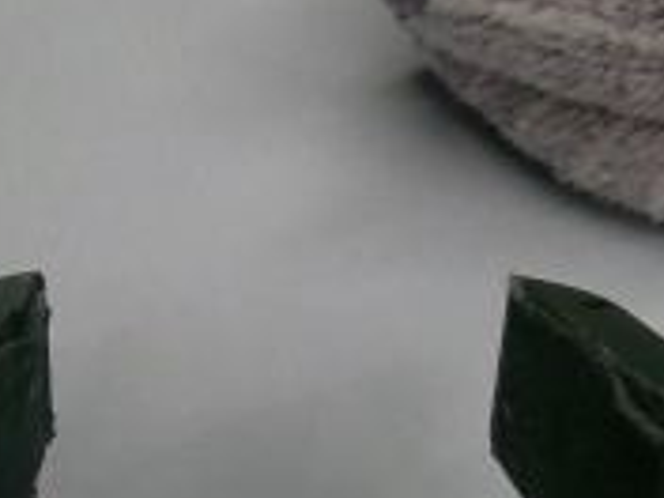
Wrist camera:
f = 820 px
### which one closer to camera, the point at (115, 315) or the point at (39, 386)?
point at (39, 386)

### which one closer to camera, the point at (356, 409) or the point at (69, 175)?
point at (356, 409)

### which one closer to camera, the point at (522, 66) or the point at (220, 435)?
point at (220, 435)

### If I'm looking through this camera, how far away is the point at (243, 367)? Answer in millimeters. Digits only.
142

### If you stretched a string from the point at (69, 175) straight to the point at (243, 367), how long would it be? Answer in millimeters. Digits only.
56

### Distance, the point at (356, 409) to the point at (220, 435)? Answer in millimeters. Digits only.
24

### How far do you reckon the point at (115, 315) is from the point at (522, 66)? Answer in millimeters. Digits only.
87

